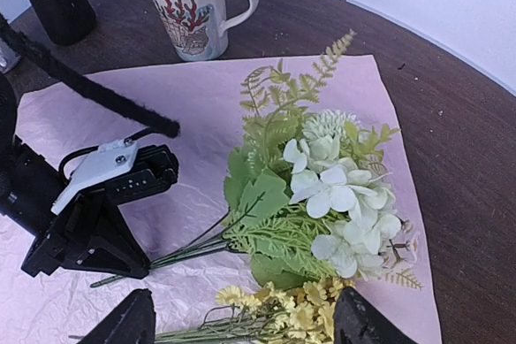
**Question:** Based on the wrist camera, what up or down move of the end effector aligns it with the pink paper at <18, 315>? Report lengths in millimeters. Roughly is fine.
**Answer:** 185 millimetres down

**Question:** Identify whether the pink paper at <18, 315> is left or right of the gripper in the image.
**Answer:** left

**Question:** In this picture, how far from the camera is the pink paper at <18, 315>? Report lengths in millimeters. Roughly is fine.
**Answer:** 237 millimetres

